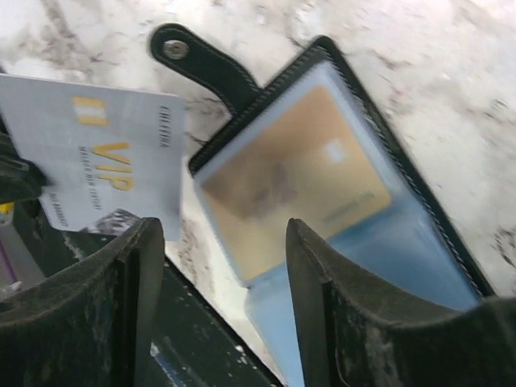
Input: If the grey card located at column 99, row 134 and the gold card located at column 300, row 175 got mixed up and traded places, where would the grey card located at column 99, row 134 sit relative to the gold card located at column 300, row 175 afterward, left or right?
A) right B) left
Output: A) right
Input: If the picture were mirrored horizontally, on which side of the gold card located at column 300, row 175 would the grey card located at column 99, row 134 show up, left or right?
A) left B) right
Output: B) right
